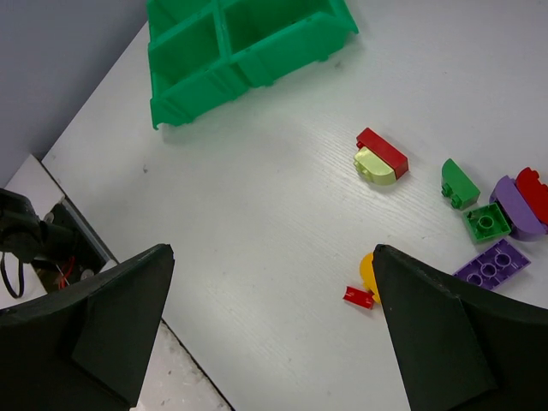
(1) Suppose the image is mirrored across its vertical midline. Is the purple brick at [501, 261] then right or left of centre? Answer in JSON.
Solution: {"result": "left"}
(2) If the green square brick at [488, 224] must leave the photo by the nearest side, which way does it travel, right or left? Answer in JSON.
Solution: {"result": "right"}
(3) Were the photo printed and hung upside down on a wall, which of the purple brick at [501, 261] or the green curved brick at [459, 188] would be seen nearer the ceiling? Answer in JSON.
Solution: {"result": "the purple brick"}
